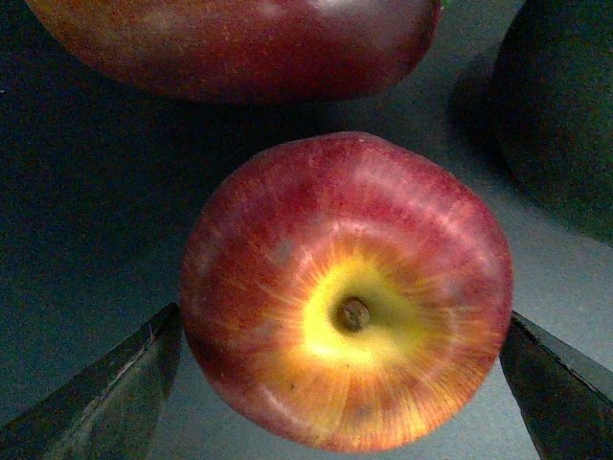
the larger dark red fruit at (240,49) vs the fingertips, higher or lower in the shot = higher
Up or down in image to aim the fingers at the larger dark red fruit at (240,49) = up
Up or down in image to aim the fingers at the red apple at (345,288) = up
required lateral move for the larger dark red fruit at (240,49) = left
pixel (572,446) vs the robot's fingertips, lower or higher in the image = lower
